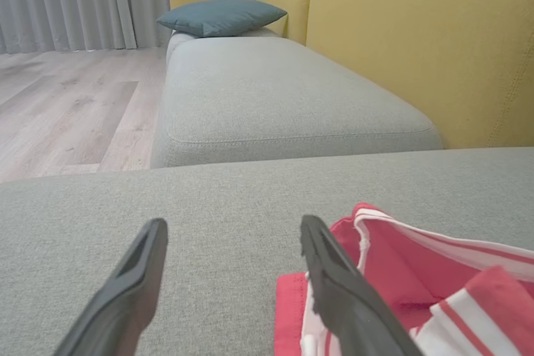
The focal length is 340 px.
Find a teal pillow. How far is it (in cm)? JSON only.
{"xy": [221, 17], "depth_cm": 153.3}
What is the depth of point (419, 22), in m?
0.756
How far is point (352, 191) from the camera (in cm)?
35.2
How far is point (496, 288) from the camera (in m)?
0.132
